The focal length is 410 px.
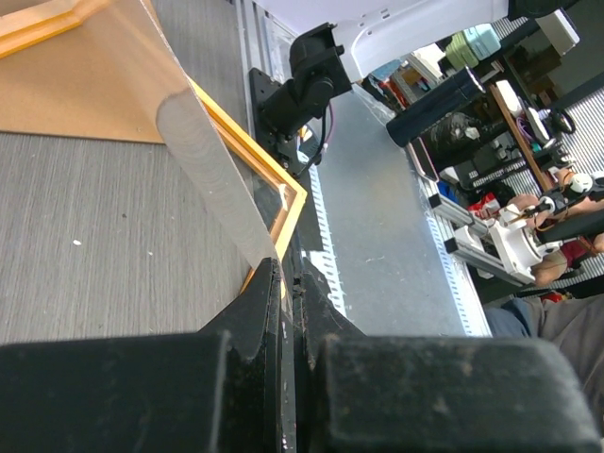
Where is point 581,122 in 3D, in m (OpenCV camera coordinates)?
(2.524, -0.941, 3.657)

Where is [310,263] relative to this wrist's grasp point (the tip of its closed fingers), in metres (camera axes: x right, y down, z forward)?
(0.015, 0.028, 0.368)

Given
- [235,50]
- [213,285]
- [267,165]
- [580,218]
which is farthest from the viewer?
[580,218]

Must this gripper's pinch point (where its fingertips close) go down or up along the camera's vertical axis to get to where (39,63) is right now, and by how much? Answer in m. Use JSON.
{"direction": "up", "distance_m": 0.168}

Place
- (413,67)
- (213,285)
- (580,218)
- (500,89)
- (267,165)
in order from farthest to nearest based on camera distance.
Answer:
(500,89), (413,67), (580,218), (267,165), (213,285)

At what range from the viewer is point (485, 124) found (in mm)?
3208

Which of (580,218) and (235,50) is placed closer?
(235,50)

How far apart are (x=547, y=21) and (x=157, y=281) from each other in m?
1.018

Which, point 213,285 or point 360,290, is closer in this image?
point 213,285

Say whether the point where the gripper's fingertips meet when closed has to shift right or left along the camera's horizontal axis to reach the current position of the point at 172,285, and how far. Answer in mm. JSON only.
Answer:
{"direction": "left", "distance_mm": 113}

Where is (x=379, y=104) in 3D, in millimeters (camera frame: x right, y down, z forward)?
(186, -292, 973)

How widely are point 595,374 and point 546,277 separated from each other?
2148mm

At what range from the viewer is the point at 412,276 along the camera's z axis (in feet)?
2.278

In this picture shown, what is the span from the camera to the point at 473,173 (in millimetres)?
3793

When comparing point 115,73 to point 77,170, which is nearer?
point 77,170

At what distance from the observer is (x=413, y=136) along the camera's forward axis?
2.988 ft

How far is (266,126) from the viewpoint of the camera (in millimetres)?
571

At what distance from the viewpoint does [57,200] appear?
0.327m

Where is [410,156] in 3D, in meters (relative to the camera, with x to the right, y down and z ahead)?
(0.252, -0.164, 0.953)

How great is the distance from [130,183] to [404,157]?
681 mm

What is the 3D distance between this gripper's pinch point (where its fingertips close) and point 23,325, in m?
0.228

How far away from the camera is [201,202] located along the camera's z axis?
43.7cm

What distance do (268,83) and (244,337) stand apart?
61.1 centimetres

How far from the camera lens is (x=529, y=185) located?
3.496 m

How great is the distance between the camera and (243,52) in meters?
0.649

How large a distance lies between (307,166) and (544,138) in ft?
8.776

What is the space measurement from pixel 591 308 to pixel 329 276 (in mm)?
804
